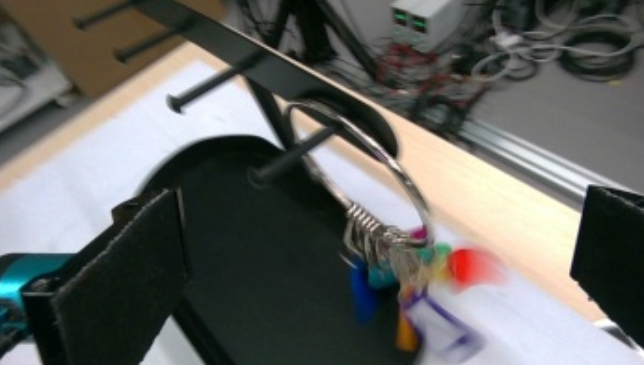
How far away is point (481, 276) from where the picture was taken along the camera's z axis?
288 millimetres

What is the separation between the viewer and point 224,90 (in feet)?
1.656

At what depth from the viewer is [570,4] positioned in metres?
1.450

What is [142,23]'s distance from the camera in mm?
1788

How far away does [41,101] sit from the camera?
1793 mm

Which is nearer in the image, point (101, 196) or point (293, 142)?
point (293, 142)

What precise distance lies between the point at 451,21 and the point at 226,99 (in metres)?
1.282

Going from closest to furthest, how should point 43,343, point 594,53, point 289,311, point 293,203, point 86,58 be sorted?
point 43,343 → point 289,311 → point 293,203 → point 594,53 → point 86,58

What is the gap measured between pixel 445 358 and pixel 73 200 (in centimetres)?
41.1

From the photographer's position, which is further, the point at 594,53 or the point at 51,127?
the point at 51,127

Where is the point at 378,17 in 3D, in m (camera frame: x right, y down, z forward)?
(0.250, -0.722, 1.769)

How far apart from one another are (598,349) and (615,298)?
0.703 feet

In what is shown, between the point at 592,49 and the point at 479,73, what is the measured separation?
0.376 metres

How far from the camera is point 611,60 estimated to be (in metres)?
1.284

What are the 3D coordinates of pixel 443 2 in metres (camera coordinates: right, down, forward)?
(0.436, -0.642, 1.431)

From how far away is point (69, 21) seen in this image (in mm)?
1636

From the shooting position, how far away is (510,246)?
12.48 inches
